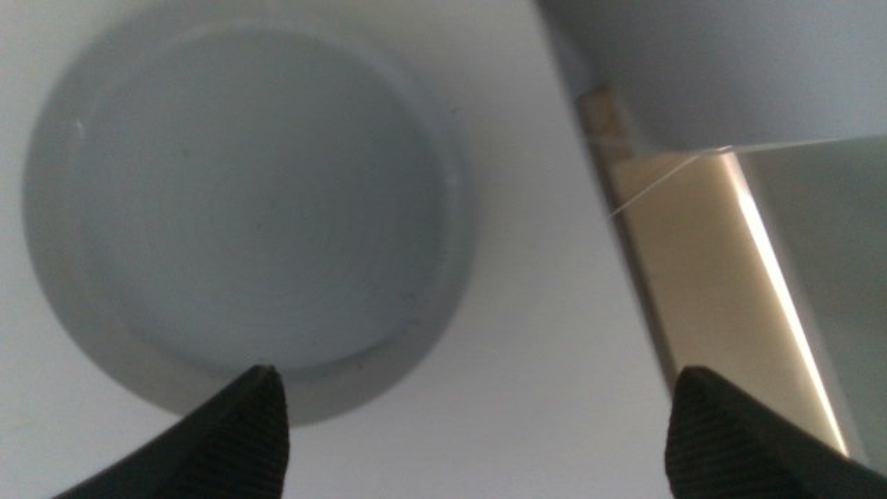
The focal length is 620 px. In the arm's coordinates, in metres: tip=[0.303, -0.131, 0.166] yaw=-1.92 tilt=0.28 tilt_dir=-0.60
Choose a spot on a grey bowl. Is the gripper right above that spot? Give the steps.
Grey bowl: pixel (244, 208)
Where the gripper would land: (431, 297)
Gap right in the image ≈ -0.080 m
Gap up in the image ≈ 0.040 m
Image right, in the arm's axes = (cos(yaw), sin(yaw)) = (cos(-1.92), sin(-1.92)) = (-0.342, -0.940)
Image up, in the arm's axes = (-sin(yaw), cos(yaw)) = (0.940, -0.342)
Move = gap right × image right + gap up × image up = -0.080 × (-0.342, -0.940) + 0.040 × (0.940, -0.342) = (0.065, 0.062) m
Target = tip + move = (0.303, -0.131) + (0.065, 0.062) = (0.368, -0.069) m
Distance to move = √(0.065² + 0.062²) = 0.090 m
Lined up (within 0.02 m)? 0.090 ≥ 0.02, so no
